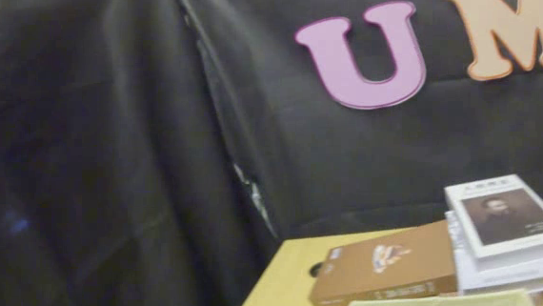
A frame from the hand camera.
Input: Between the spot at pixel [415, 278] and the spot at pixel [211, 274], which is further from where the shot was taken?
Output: The spot at pixel [211, 274]
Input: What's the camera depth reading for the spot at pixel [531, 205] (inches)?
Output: 16.3 inches
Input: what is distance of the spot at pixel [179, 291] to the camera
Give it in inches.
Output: 27.4 inches
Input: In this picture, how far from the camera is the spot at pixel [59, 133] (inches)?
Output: 24.4 inches
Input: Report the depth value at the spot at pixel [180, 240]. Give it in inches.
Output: 29.8 inches
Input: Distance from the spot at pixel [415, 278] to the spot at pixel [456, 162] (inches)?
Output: 17.8 inches
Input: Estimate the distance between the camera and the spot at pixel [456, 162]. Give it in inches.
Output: 28.3 inches
